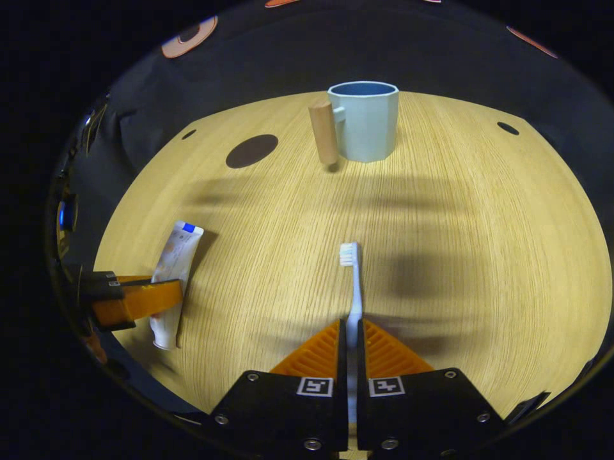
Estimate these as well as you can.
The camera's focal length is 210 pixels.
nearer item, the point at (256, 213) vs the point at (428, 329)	the point at (428, 329)
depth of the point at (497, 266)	13 cm
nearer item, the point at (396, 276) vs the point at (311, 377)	the point at (311, 377)
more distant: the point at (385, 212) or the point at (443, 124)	the point at (443, 124)
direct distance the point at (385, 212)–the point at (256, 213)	14 cm
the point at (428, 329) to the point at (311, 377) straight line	11 cm
